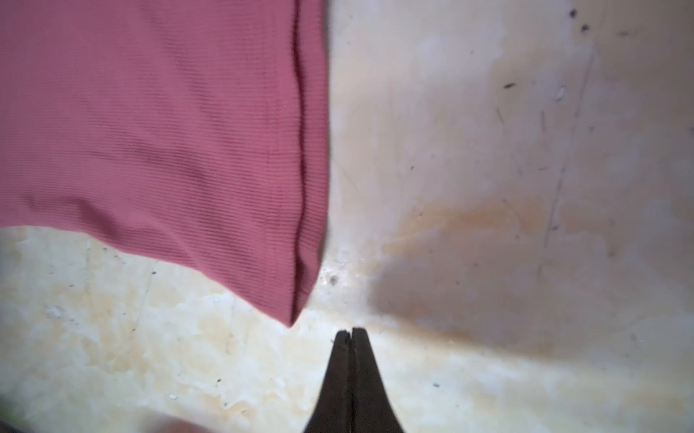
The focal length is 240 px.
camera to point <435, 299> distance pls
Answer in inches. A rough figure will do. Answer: 4 inches
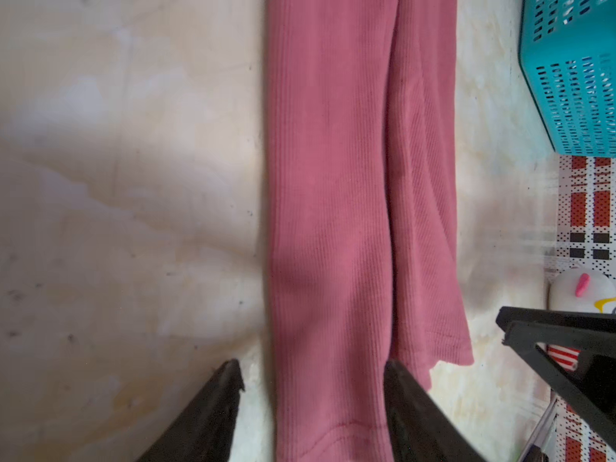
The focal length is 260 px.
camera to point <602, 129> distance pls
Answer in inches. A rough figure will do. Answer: 15 inches
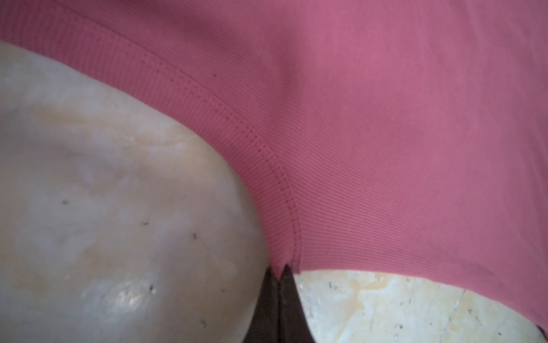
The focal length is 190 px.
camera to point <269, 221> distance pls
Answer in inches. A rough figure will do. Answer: 4 inches
